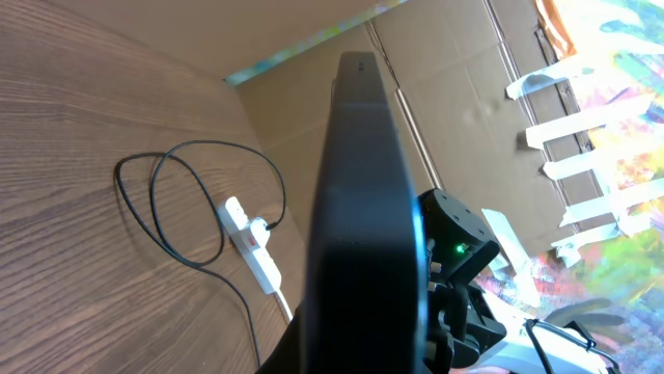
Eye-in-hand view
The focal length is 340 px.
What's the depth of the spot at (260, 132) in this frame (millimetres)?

Depth: 1046 millimetres.

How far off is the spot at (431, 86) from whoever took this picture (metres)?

Roughly 0.951 metres.

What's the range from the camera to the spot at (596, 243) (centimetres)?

Roughly 94.8 centimetres from the viewpoint.

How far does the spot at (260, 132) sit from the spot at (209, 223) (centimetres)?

Looks like 51.5 centimetres.

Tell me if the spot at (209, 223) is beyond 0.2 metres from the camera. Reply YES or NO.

YES

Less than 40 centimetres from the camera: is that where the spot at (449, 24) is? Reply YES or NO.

NO

